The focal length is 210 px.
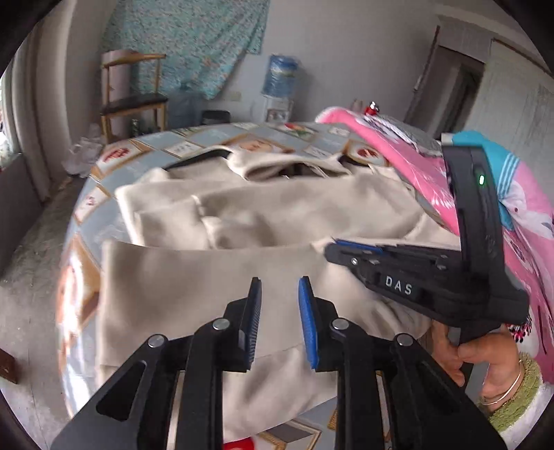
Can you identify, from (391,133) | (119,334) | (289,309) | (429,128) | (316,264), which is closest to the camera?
(119,334)

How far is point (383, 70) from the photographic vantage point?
1.654 m

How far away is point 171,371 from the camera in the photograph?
2.33 inches

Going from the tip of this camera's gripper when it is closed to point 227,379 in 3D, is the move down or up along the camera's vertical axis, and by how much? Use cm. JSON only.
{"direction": "down", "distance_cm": 7.0}

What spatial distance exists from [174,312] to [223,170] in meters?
0.237

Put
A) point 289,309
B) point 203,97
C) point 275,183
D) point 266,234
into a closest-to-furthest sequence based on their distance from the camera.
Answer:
point 289,309
point 266,234
point 275,183
point 203,97

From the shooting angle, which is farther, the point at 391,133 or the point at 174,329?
the point at 391,133

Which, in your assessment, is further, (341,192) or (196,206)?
(341,192)

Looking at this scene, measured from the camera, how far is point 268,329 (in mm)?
150

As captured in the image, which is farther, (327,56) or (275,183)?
(327,56)

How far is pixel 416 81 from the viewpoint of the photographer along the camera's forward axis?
1.738 metres

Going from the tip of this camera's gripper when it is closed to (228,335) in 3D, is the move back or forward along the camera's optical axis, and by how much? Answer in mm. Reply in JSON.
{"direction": "back", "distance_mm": 59}

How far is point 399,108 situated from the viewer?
2.091 metres

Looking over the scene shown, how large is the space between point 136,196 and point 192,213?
3.41 inches

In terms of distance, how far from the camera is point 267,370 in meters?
0.133

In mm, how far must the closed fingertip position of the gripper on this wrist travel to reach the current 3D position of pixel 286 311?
42

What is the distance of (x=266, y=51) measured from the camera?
1335 mm

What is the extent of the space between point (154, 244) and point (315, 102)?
2.180 metres

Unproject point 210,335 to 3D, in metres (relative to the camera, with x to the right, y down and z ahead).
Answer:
(-0.024, 0.037, 0.068)

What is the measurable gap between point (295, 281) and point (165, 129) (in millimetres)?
1285

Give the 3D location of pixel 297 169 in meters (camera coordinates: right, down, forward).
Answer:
(0.035, -0.108, 0.348)

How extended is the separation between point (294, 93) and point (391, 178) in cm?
175.7

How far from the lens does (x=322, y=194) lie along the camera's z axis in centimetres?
30.3

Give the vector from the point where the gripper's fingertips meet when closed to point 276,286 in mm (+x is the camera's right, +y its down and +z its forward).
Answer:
(0, 9, 40)

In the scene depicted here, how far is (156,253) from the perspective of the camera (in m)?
0.146

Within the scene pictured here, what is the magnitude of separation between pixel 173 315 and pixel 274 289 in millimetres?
82

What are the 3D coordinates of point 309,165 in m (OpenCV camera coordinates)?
(0.050, -0.105, 0.314)
